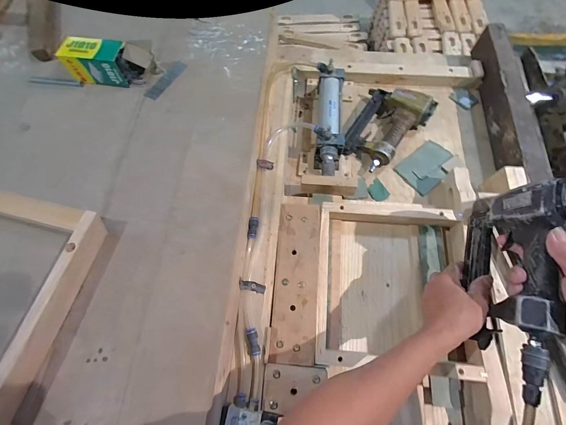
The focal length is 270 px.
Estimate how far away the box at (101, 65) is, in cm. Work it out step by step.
Edge pixels: (57, 58), (158, 67)
True span: about 20.0 cm
Span in pixels = sqrt((158 - 57)^2 + (67 - 58)^2) = 101 px
Distance = focal length * true span / span in pixels = 270 * 20.0 / 101 = 53.5 cm
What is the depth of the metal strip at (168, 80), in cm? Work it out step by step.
Edge pixels: (182, 62), (147, 98)
True span: about 10.1 cm
Span in pixels = sqrt((182 - 147)^2 + (98 - 62)^2) = 50 px
Distance = focal length * true span / span in pixels = 270 * 10.1 / 50 = 54.5 cm
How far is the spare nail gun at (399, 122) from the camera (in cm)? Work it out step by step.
Edge pixels: (415, 91), (370, 171)
True span: about 22.0 cm
Span in pixels = sqrt((415 - 370)^2 + (171 - 91)^2) = 92 px
Distance = focal length * true span / span in pixels = 270 * 22.0 / 92 = 64.6 cm
